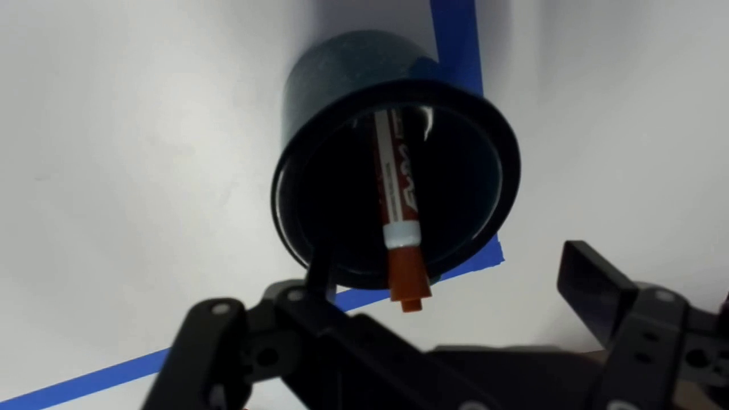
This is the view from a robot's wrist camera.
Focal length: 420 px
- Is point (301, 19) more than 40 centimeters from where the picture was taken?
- No
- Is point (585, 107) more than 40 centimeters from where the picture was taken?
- No
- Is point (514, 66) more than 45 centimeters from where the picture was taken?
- No
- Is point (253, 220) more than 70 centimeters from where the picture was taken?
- No
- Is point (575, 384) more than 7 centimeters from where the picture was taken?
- Yes
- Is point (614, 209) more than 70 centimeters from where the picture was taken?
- No
